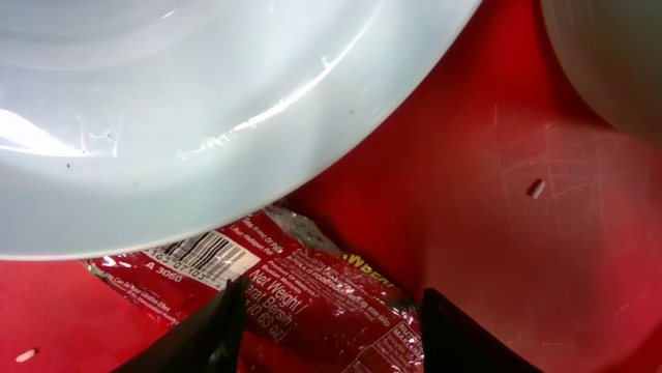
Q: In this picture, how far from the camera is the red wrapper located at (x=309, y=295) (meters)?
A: 0.09 meters
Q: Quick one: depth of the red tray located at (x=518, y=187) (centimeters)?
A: 9 centimeters
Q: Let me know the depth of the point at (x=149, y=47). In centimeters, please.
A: 7 centimeters
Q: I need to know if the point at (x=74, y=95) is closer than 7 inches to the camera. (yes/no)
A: yes
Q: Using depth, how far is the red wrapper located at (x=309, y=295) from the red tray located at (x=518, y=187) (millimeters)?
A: 64 millimeters
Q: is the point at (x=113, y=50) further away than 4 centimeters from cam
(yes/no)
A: yes
